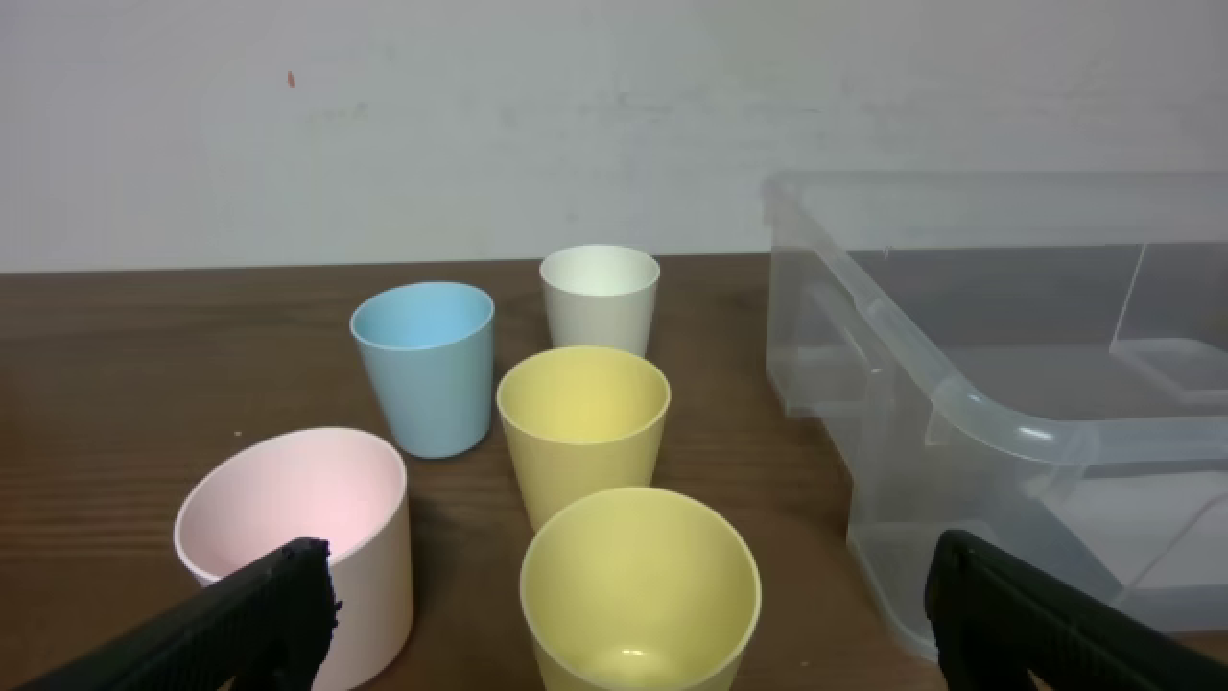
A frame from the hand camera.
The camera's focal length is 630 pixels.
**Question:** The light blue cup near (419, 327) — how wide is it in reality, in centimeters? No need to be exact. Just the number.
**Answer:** 7

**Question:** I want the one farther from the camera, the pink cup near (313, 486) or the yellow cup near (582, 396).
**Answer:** yellow cup

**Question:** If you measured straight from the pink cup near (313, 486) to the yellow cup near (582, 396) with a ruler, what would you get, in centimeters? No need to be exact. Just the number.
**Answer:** 13

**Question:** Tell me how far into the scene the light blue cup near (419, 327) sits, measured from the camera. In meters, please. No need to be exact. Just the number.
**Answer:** 0.36

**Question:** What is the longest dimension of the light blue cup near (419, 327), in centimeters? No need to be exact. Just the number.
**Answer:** 10

